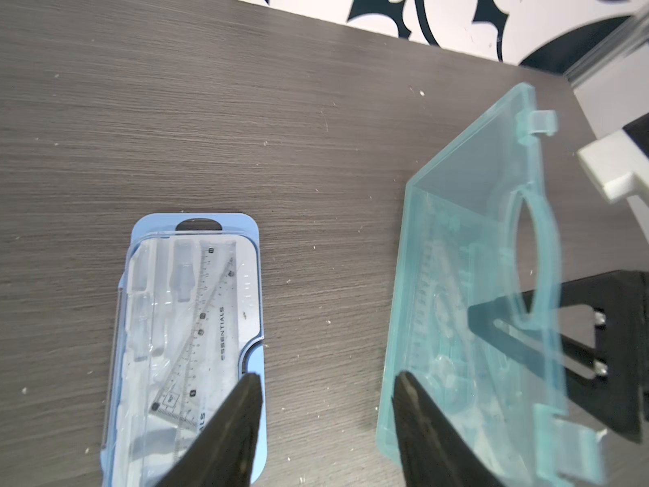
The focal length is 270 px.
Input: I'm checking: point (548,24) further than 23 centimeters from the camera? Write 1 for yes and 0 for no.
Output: 1
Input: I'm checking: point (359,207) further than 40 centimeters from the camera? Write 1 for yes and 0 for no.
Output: 0
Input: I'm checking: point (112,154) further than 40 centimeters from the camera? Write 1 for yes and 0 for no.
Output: 0
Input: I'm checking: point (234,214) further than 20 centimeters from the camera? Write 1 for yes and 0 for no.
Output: 1
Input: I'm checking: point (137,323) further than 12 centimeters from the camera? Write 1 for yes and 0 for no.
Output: 1
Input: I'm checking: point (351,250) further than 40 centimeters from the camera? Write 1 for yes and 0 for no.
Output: 0
